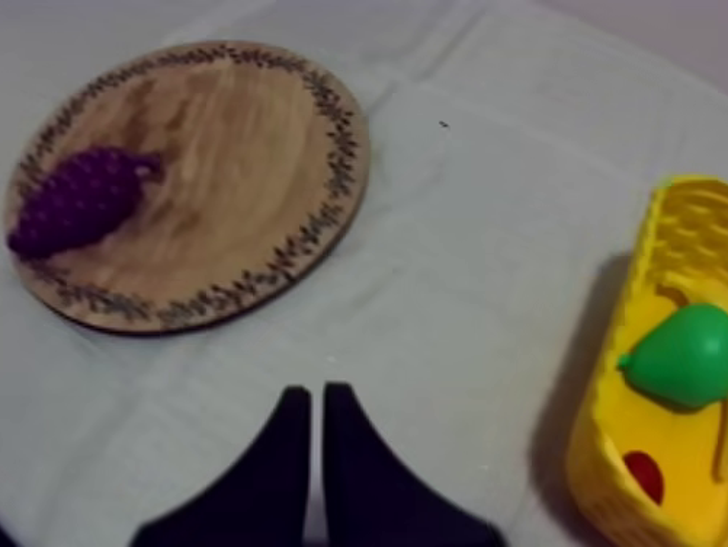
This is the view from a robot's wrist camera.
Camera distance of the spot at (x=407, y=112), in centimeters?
46.8 centimeters
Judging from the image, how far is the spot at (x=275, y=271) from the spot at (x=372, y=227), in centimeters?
7.9 centimeters
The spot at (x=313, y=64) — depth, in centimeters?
48.2 centimeters
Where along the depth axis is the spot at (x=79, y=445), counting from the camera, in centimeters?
31.3 centimeters
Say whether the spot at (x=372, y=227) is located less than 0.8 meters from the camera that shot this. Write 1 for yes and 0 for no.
1
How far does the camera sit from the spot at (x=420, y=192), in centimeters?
42.1 centimeters
